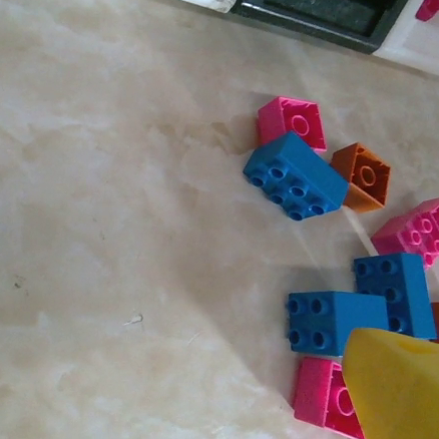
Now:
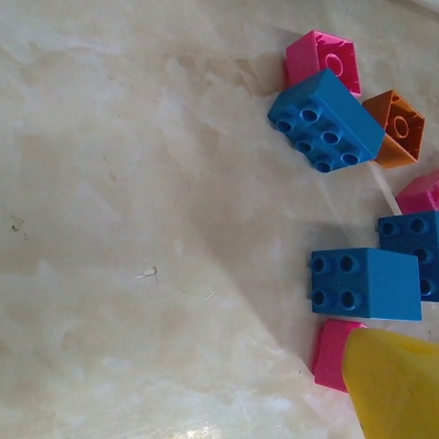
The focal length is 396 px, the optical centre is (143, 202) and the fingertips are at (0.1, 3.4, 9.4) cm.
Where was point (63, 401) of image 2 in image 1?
[59, 437]
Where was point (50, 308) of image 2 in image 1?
[48, 354]
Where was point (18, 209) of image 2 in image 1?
[20, 269]
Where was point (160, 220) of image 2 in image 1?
[145, 271]
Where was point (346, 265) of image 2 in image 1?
[316, 308]
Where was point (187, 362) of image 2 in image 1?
[173, 400]
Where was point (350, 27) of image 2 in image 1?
[319, 85]
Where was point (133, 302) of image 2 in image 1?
[122, 346]
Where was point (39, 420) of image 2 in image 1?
out of view
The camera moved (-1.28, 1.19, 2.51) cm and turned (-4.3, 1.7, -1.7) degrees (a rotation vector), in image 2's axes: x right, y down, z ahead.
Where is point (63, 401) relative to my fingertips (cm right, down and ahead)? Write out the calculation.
Same point in image 1: (59, 437)
Lens distortion: small
Without the rotation = (59, 437) rotated by (4.3, -1.7, 1.7) degrees = (44, 397)
Disparity in x = 44 - 63 = -19 px
Pixels from centre = 44 - 143 = -99 px
Depth = (focal length * move right - pixels from centre * move ahead) / disparity = (396 * (-1.28) - (-99) * 2.51) / (-19) = (-506.88 - (-248.49)) / (-19) = -258.39 / (-19) = 13.6 cm
Right of the camera = (x - centre x) * depth / focal length = (63 - 143) * 13.6 / 396 = -2.7 cm
Down from the camera = (y - centre y) * depth / focal length = (401 - 202) * 13.6 / 396 = 6.8 cm
Offset = (right, down, depth) - fingertips = (-2.7, 6.8, 13.6) - (0.1, 3.4, 9.4) = (-2.8, 3.4, 4.2) cm
Between the fingers? no
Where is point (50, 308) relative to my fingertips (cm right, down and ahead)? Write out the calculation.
Same point in image 1: (48, 354)
Lens distortion: small
Without the rotation = (48, 354) rotated by (4.3, -1.7, 1.7) degrees = (34, 319)
Disparity in x = 34 - 50 = -16 px
Pixels from centre = 34 - 143 = -109 px
Depth = (focal length * move right - pixels from centre * move ahead) / disparity = (396 * (-1.28) - (-109) * 2.51) / (-16) = (-506.88 - (-273.59)) / (-16) = -233.29 / (-16) = 14.6 cm
Right of the camera = (x - centre x) * depth / focal length = (50 - 143) * 14.6 / 396 = -3.4 cm
Down from the camera = (y - centre y) * depth / focal length = (308 - 202) * 14.6 / 396 = 3.9 cm
Offset = (right, down, depth) - fingertips = (-3.4, 3.9, 14.6) - (0.1, 3.4, 9.4) = (-3.5, 0.5, 5.2) cm
Between the fingers? no
